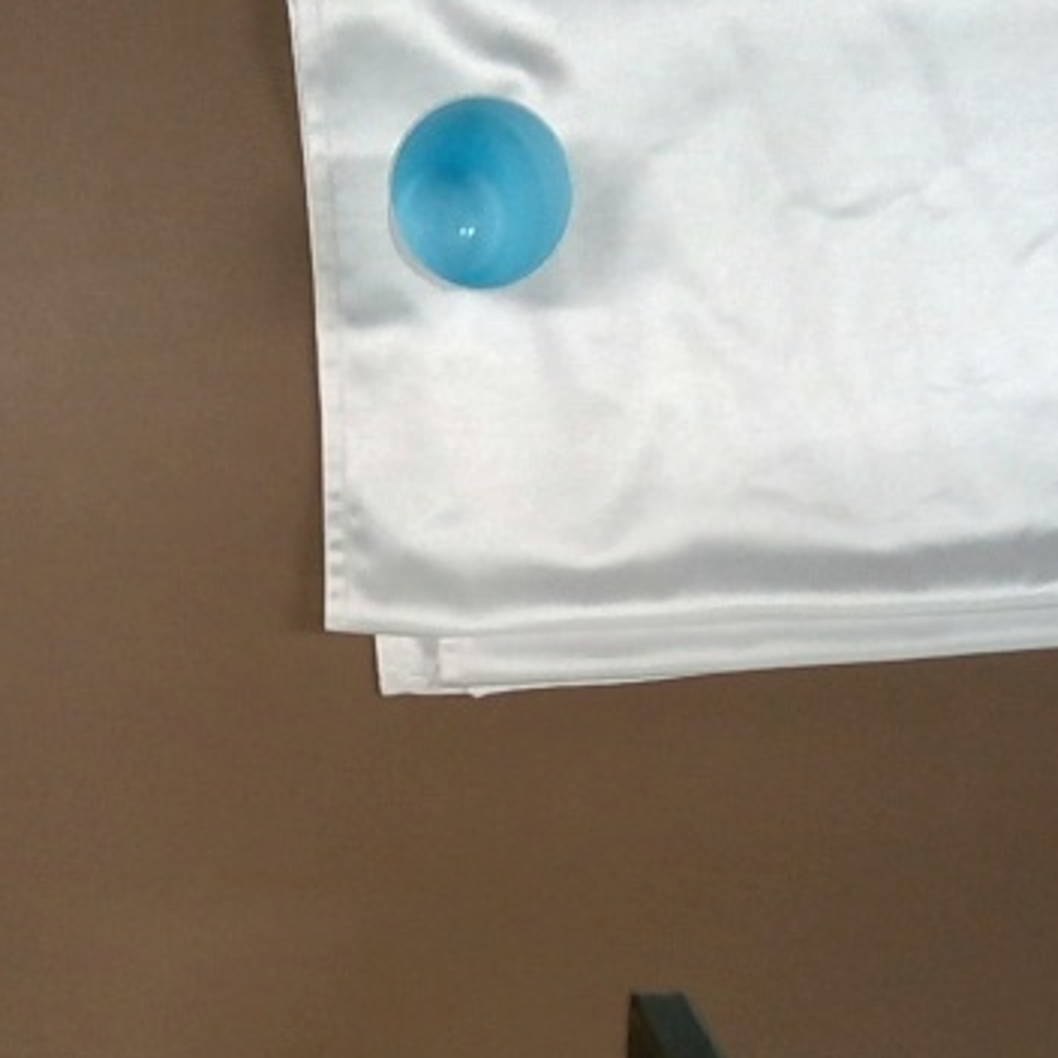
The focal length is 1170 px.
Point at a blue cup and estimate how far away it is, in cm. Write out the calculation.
Location: (482, 193)
Edges: (480, 97), (480, 287)
Span in pixels = 287 - 97 = 190 px
True span ≈ 7.3 cm
Distance = focal length × true span / span in pixels = 1170 × 7.3 / 190 = 45.0 cm
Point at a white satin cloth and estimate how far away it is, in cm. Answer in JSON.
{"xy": [909, 344], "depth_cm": 55.2}
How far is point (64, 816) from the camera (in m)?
0.611
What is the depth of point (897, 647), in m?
0.576
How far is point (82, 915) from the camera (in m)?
0.622
